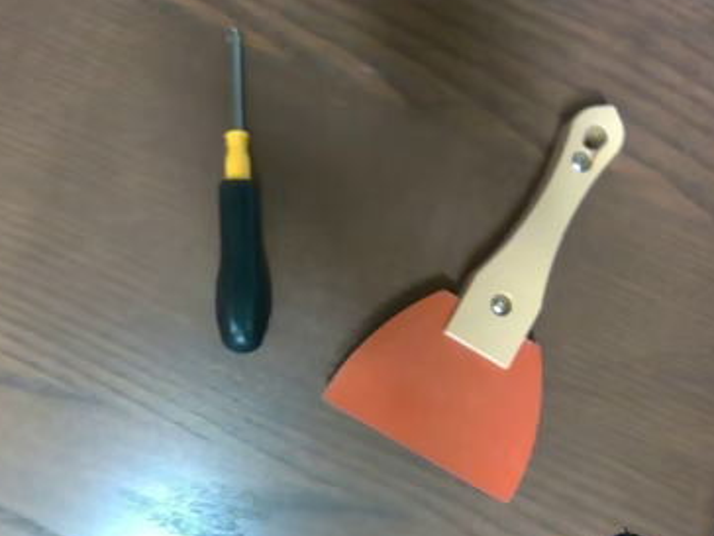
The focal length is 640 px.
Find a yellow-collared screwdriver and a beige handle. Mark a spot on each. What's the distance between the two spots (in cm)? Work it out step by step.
Yellow-collared screwdriver: pixel (242, 285), depth: about 27.8 cm
Beige handle: pixel (501, 307), depth: about 28.8 cm
Offset in the image plane: about 11.7 cm
Depth offset = 28.8 - 27.8 = 1.0 cm
Straight-line distance = sqrt(offset in the image plane^2 + depth offset^2) = sqrt(11.7^2 + 1.0^2) = 11.7 cm
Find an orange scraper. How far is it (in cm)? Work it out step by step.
Pixel: (438, 379)
Opposite edges: (414, 450), (611, 106)
Size in the image = sqrt((611 - 414)^2 + (450 - 106)^2) = 396 px
Real size: about 17.9 cm
Distance from the camera = focal length * real size / size in the image = 640 * 17.9 / 396 = 28.9 cm
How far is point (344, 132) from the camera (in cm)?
29.8
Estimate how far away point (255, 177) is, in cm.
29.7
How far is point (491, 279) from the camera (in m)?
0.285
